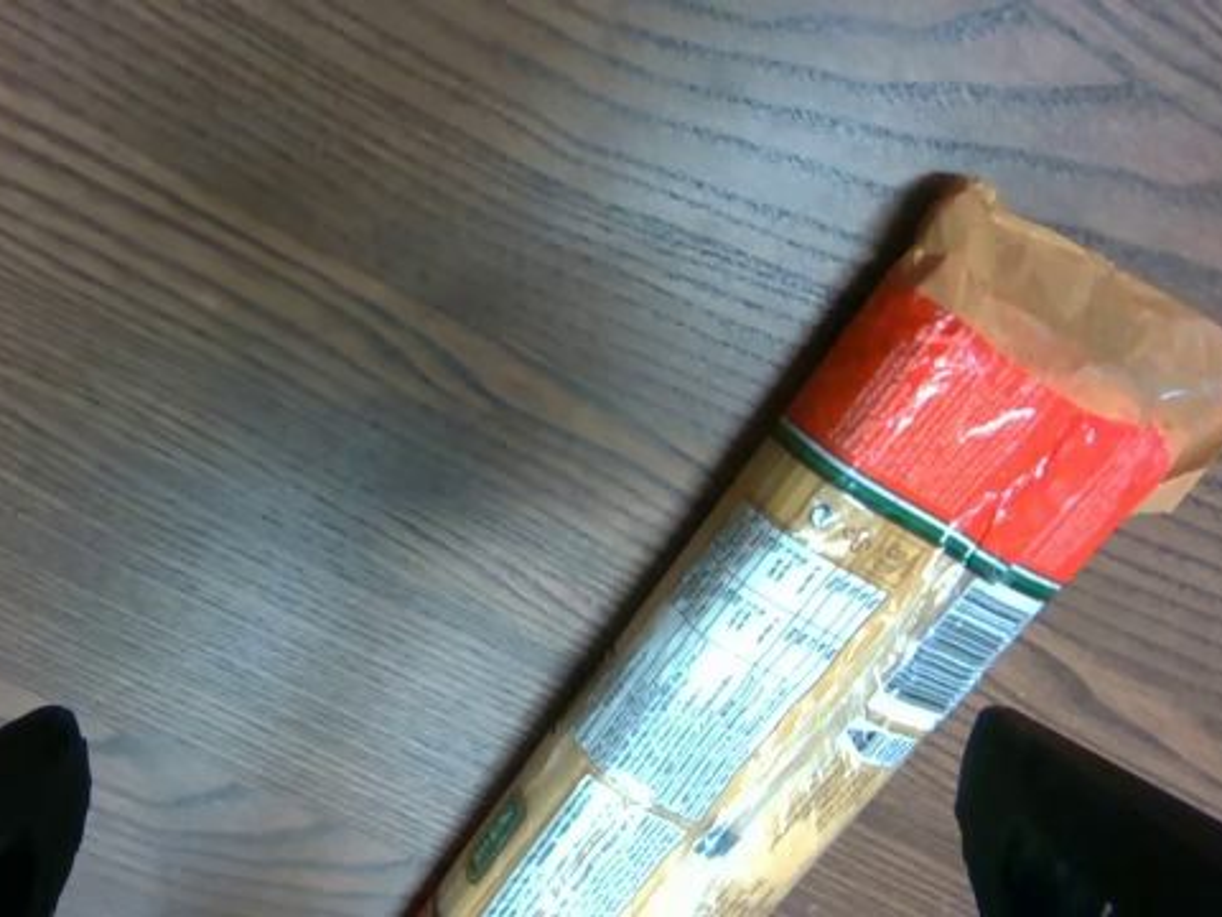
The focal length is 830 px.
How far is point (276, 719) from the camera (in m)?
0.25
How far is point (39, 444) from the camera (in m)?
0.22
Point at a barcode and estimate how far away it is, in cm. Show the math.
Pixel: (983, 622)
Opposite edges: (914, 703), (1011, 589)
Span in pixels = √((1011 − 914)² + (703 − 589)²) = 150 px
Actual span ≈ 3.7 cm
Distance from the camera = focal length × actual span ÷ span in pixels = 830 × 3.7 ÷ 150 = 20.5 cm
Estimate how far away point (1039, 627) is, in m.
0.23
